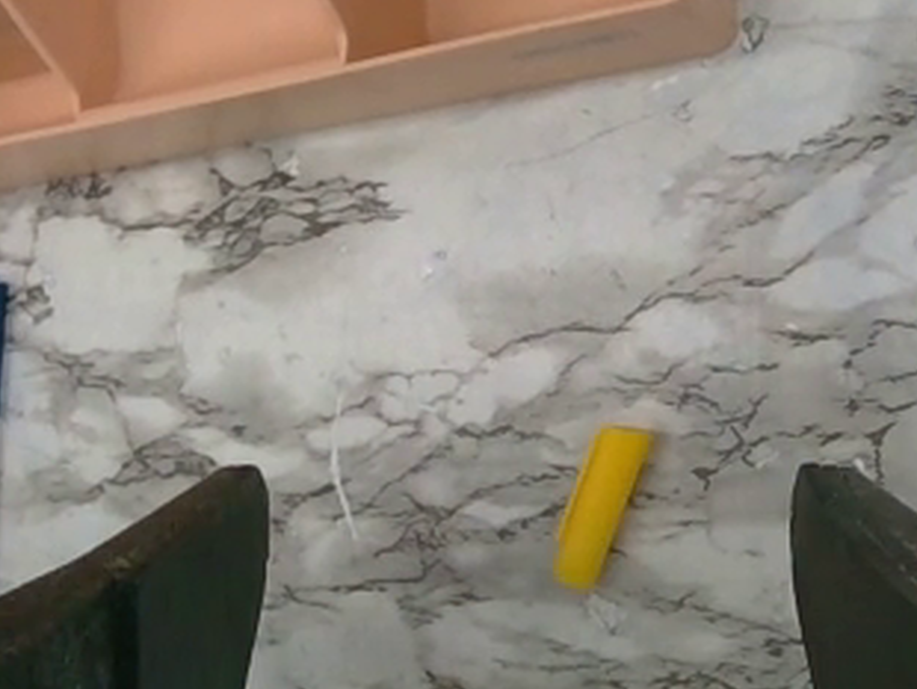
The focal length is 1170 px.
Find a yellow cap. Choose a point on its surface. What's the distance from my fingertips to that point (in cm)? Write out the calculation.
Where the fingertips would meet: pixel (528, 489), depth ≈ 14.9 cm
Yellow cap: pixel (607, 486), depth ≈ 27.8 cm
Ahead = object depth - fingertip depth = 27.8 - 14.9 = 12.9 cm
Right of the fingertips ≈ 1.3 cm
Down from the fingertips ≈ 1.5 cm
Distance = √(ahead² + right² + down²) = √(12.9² + 1.3² + 1.5²) = 13.1 cm
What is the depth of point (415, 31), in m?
0.296
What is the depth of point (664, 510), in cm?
28.2
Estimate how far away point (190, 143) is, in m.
0.322
